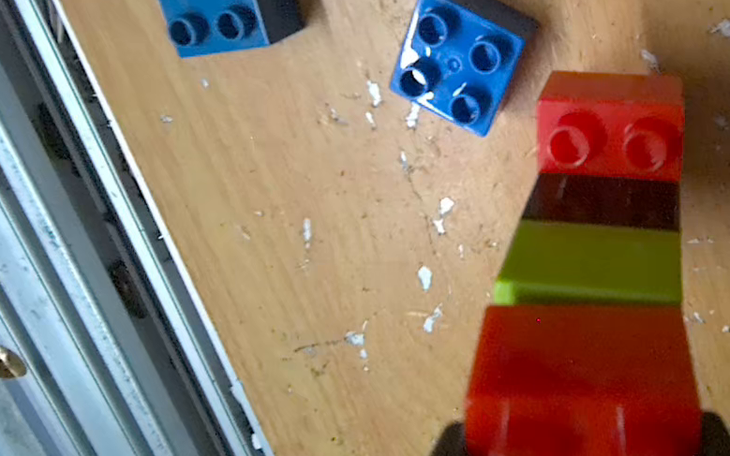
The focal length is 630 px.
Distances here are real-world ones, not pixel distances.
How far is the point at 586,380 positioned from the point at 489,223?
0.437ft

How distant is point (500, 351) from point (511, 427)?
0.033 ft

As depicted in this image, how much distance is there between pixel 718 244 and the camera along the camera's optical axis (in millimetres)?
183

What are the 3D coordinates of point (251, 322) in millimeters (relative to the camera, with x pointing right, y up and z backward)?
(-39, -32, -283)

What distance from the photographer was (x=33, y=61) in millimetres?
286

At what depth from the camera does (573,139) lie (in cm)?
12.4

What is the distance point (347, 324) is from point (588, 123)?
15.8cm

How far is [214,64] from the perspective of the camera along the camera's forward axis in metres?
0.23

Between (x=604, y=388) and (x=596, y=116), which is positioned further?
(x=596, y=116)

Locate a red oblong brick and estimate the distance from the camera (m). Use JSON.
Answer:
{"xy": [578, 364], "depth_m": 0.086}

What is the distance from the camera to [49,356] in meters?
0.33

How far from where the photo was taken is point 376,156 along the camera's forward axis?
22.0cm

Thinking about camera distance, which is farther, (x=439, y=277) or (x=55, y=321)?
(x=55, y=321)

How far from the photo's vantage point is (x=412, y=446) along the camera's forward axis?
0.28 metres

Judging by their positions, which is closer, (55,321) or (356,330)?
(356,330)

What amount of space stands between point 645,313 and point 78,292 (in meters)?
0.26

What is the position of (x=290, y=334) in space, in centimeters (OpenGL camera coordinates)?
(-2.5, -3.7, -27.8)

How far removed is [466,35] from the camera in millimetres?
165
